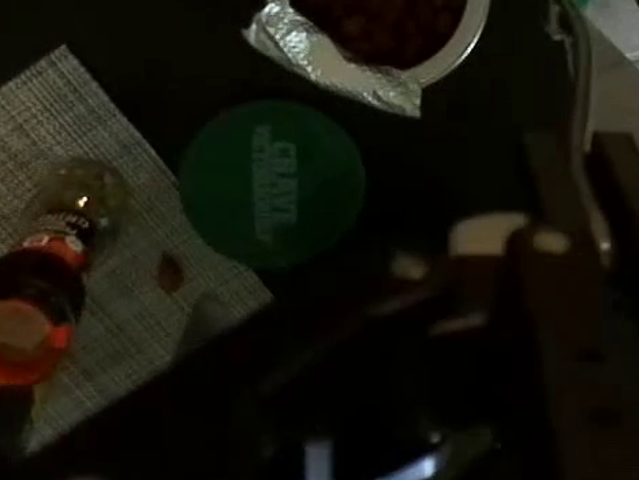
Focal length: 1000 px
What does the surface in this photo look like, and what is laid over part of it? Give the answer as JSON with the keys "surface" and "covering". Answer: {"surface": "dark tabletop", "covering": "grey woven mat"}
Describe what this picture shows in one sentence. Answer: A dim view from above of a dark surface with a green round lid, a container with peeled-back foil, and a bottle with a red and dark label over a grey woven mat, with dark, blurry gripper parts in front.
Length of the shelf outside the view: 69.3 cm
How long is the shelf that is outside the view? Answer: 69.3 cm
Can you tell how far the green round lid at (272, 186) is from the camera, in centimetres? Tell me briefly. Answer: Maybe 47.0 centimeters.
width of the green round lid at (272, 186), in centimetres? Tell me briefly. Answer: 8.8 centimeters, roughly.
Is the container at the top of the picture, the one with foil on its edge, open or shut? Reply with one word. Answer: Open
